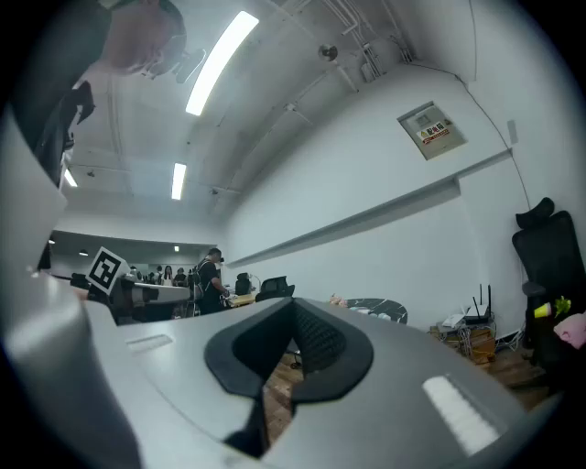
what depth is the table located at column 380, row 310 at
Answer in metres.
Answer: 0.70 meters
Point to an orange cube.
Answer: I don't see the orange cube anywhere in the frame.
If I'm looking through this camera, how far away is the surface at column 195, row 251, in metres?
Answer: 4.04 meters
